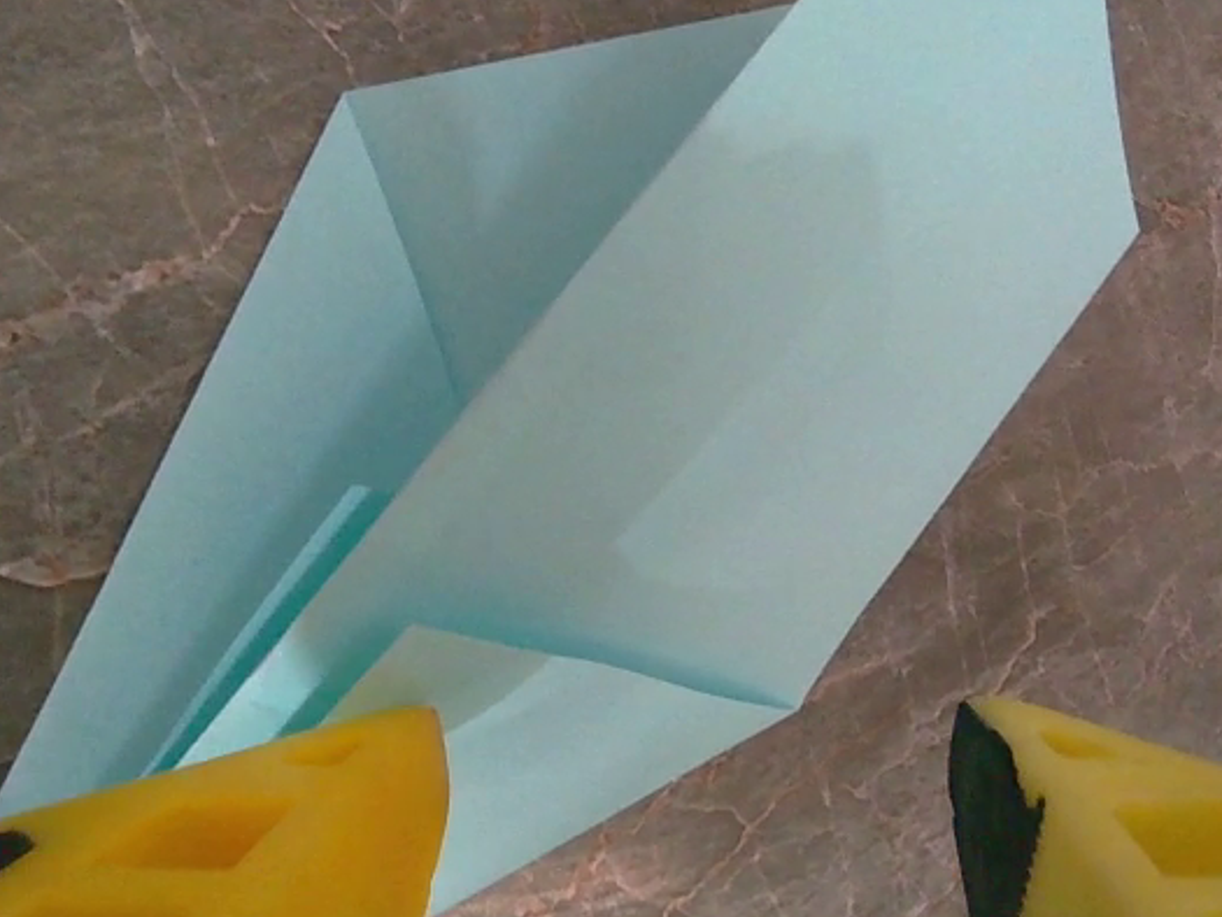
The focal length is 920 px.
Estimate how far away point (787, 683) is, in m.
0.136
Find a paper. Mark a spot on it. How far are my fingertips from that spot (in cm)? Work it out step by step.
Where the fingertips would meet: at (691, 748), depth ≈ 9.4 cm
Paper: at (669, 315), depth ≈ 9.8 cm
Forward = object depth - fingertip depth = 9.8 - 9.4 = 0.4 cm
Right of the fingertips ≈ -0.2 cm
Down from the fingertips ≈ -4.5 cm
Distance = sqrt(forward^2 + right^2 + down^2) = sqrt(0.4^2 + (-0.2)^2 + (-4.5)^2) = 4.5 cm
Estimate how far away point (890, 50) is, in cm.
10.2
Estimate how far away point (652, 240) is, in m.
0.095
